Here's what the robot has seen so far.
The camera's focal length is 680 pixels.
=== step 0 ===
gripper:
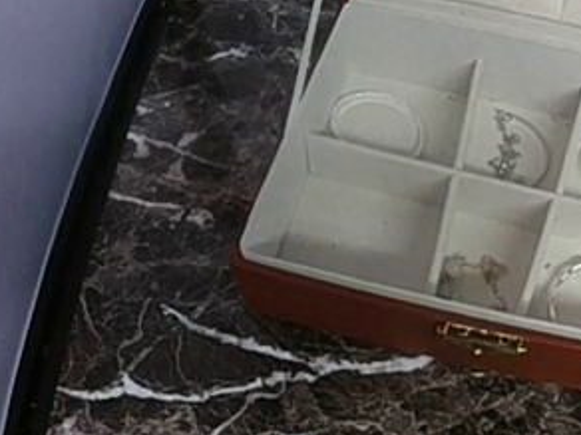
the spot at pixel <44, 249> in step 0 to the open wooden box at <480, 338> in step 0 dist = 27.8 centimetres
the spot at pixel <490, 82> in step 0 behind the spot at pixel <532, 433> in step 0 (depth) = 8.0 centimetres
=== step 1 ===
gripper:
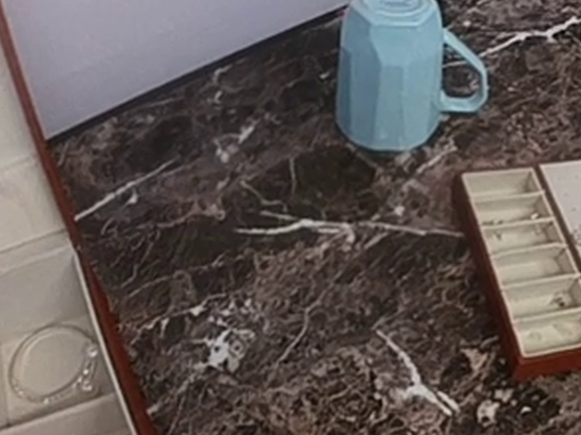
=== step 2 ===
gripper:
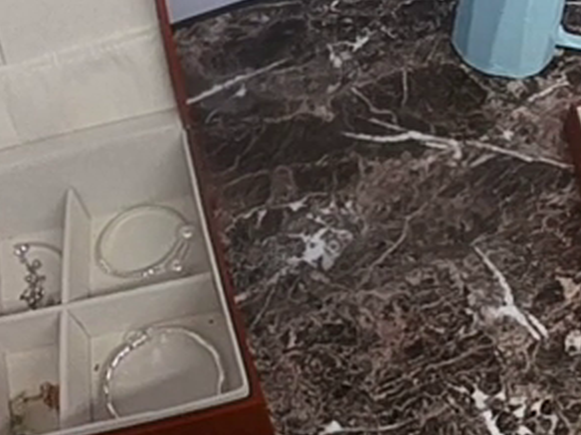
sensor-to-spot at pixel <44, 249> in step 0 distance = 42.3 centimetres
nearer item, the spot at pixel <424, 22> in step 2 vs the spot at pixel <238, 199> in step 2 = the spot at pixel <238, 199> in step 2
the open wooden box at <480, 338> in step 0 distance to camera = 28.4 centimetres
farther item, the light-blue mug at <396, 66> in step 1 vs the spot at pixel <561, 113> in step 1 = the spot at pixel <561, 113> in step 1
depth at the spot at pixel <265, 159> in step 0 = 40.0 centimetres
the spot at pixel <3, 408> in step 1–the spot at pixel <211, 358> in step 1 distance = 13.3 centimetres
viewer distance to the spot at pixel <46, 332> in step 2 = 36.1 centimetres
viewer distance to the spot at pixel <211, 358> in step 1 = 40.8 centimetres
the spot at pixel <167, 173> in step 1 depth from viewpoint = 51.1 centimetres
